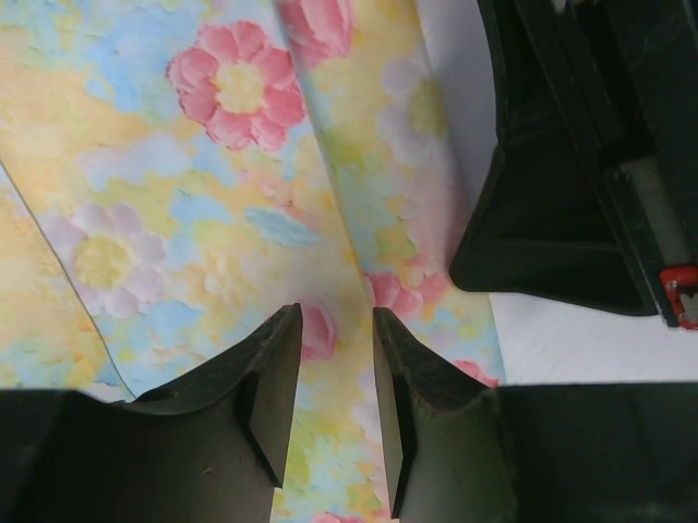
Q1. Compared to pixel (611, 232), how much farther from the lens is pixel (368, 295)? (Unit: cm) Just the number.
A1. 6.0

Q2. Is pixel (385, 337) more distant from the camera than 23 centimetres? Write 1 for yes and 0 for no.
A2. 0

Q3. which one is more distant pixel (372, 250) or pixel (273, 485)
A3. pixel (372, 250)

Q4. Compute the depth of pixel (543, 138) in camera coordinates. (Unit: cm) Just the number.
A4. 11.4

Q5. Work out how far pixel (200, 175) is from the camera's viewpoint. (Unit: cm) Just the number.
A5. 16.6

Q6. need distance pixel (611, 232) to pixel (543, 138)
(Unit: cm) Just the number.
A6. 3.3

